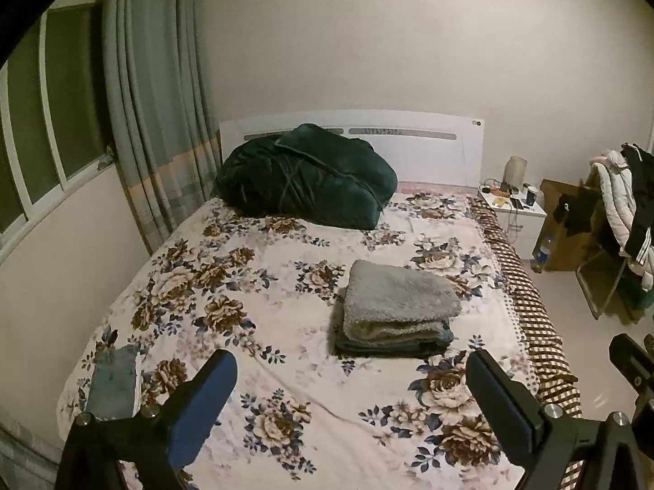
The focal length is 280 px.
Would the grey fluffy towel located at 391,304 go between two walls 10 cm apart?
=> No
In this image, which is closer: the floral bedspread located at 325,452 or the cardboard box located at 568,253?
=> floral bedspread
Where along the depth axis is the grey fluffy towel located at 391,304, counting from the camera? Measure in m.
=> 0.664
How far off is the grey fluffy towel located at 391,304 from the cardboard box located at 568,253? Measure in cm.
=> 171.2
